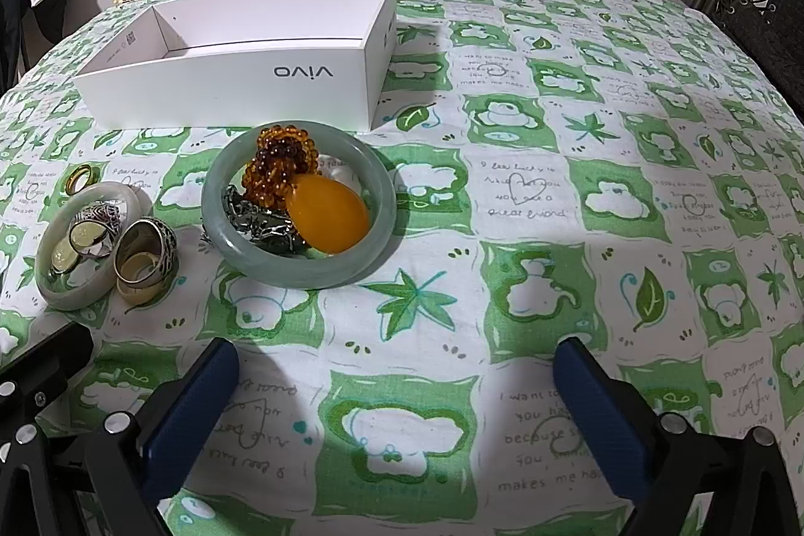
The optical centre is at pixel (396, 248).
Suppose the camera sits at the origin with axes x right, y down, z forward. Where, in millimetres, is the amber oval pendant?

(-21, -10, 124)

